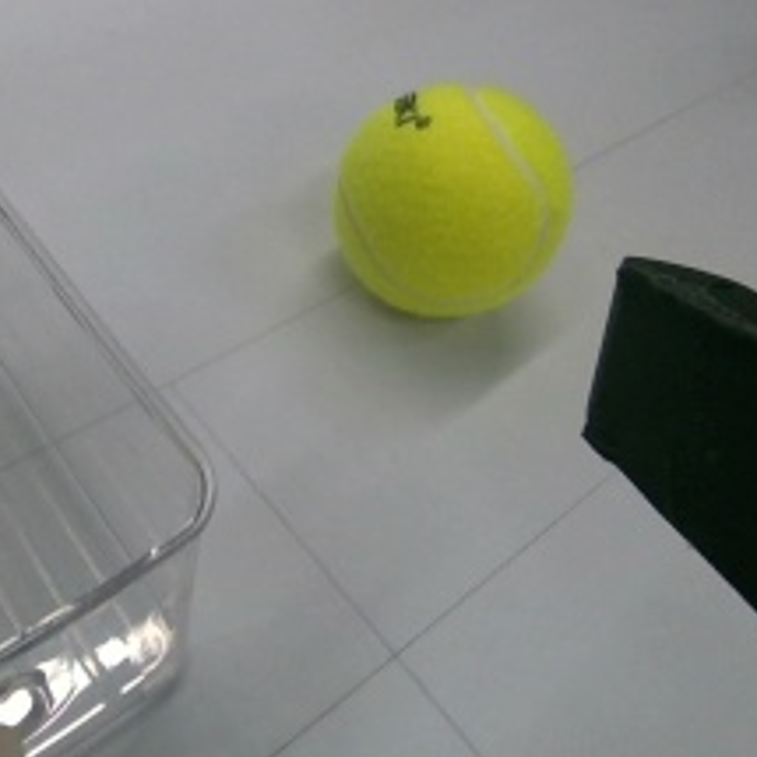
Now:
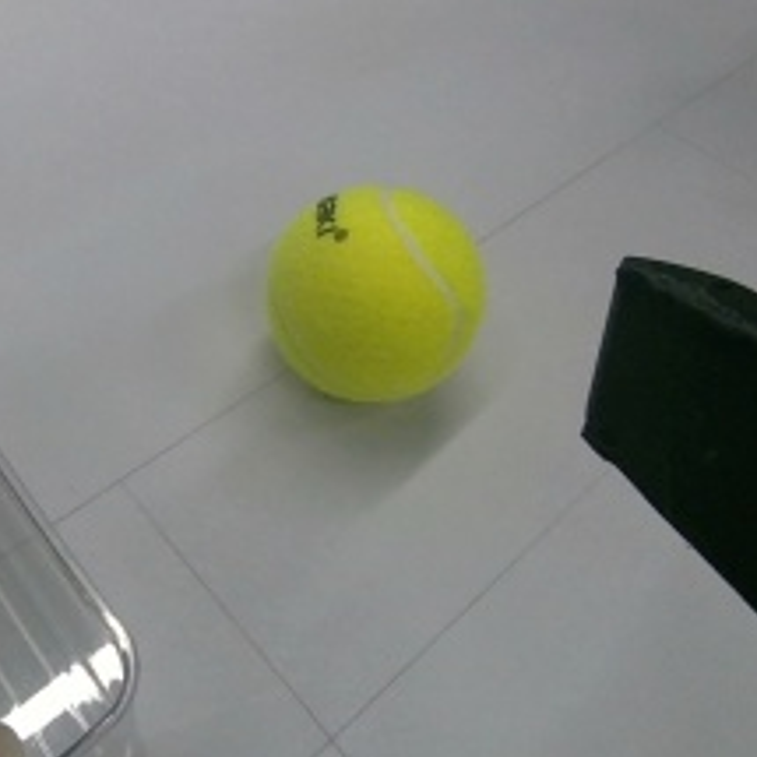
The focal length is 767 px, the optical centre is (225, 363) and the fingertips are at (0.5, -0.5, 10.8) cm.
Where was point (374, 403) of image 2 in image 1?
[446, 317]
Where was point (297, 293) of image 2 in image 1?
[372, 185]
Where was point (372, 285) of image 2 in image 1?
[456, 172]
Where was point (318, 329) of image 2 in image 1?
[394, 222]
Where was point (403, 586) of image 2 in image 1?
[475, 505]
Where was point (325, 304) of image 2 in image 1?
[403, 193]
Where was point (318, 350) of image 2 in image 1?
[392, 248]
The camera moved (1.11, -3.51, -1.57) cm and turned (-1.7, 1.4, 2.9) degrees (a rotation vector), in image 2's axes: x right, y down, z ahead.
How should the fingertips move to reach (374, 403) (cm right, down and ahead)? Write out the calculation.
In image 1: (446, 317)
Lens distortion: small
Without the rotation = (446, 317) rotated by (1.7, -1.4, -2.9) degrees = (423, 284)
Shift in y = 284 - 403 = -119 px
Pixels from centre = 284 - 363 = -79 px
Depth = (focal length × move down - pixels from centre × move ahead) / shift = (767 × (-3.51) - (-79) × (-1.57)) / (-119) = (-2692.17 - 124.03) / (-119) = -2816.2 / (-119) = 23.7 cm
Right of the camera = (x - centre x) × depth / focal length = (374 - 225) × 23.7 / 767 = 4.6 cm
Down from the camera = (y - centre y) × depth / focal length = (403 - 363) × 23.7 / 767 = 1.2 cm
Offset = (right, down, depth) - fingertips = (4.6, 1.2, 23.7) - (0.5, -0.5, 10.8) = (4.1, 1.7, 12.9) cm
Would closing now pinch that exact spot? no
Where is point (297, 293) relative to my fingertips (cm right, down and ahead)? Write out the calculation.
In image 1: (372, 185)
Lens distortion: small
Without the rotation = (372, 185) rotated by (1.7, -1.4, -2.9) degrees = (344, 155)
Shift in y = 155 - 293 = -138 px
Pixels from centre = 155 - 363 = -208 px
Depth = (focal length × move down - pixels from centre × move ahead) / shift = (767 × (-3.51) - (-208) × (-1.57)) / (-138) = (-2692.17 - 326.56) / (-138) = -3018.73 / (-138) = 21.9 cm
Right of the camera = (x - centre x) × depth / focal length = (297 - 225) × 21.9 / 767 = 2.1 cm
Down from the camera = (y - centre y) × depth / focal length = (293 - 363) × 21.9 / 767 = -2.0 cm
Offset = (right, down, depth) - fingertips = (2.1, -2.0, 21.9) - (0.5, -0.5, 10.8) = (1.6, -1.5, 11.1) cm
Would closing now pinch that exact spot? no
